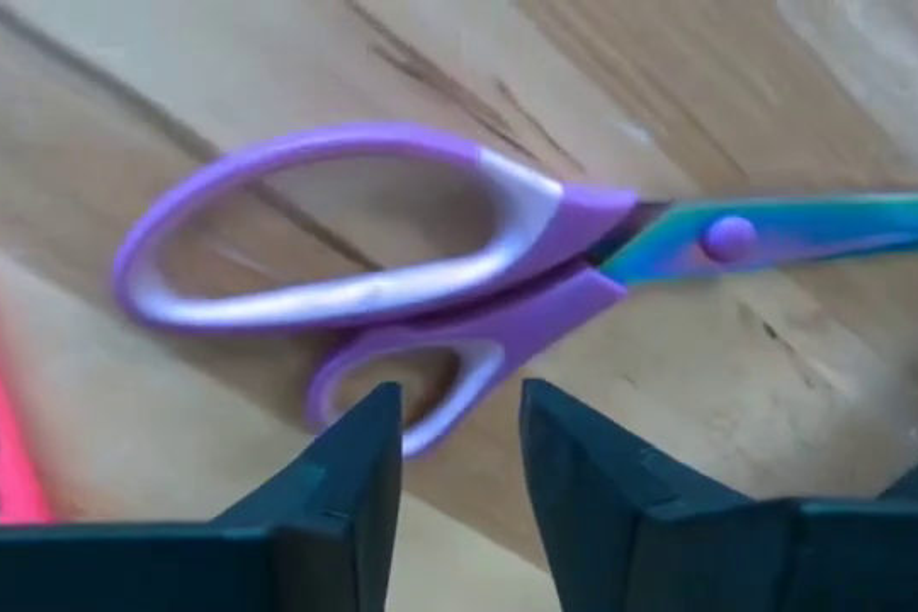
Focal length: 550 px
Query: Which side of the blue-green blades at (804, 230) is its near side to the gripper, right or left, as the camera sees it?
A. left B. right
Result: A
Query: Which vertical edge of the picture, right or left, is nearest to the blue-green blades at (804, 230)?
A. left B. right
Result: B
